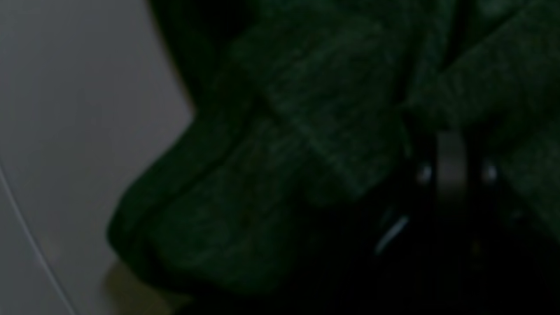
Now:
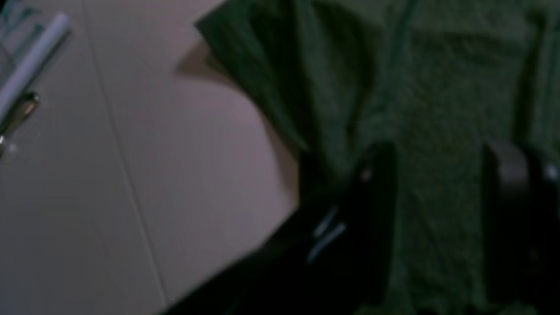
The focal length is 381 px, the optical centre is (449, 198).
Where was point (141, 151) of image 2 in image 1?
out of view
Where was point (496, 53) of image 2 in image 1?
out of view
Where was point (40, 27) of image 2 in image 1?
out of view
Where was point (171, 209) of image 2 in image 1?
out of view
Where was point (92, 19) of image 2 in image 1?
out of view
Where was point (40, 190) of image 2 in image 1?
out of view
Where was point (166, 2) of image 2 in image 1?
out of view
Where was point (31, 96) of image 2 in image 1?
out of view
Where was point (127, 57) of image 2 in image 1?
out of view
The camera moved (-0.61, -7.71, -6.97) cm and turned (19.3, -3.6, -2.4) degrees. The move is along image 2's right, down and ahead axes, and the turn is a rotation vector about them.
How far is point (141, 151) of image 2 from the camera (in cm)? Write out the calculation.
Match in image 1: out of view, so can't triangulate
Depth ≈ 22.3 cm
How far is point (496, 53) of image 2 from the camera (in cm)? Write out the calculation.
Match in image 1: out of view, so can't triangulate
Depth ≈ 23.3 cm
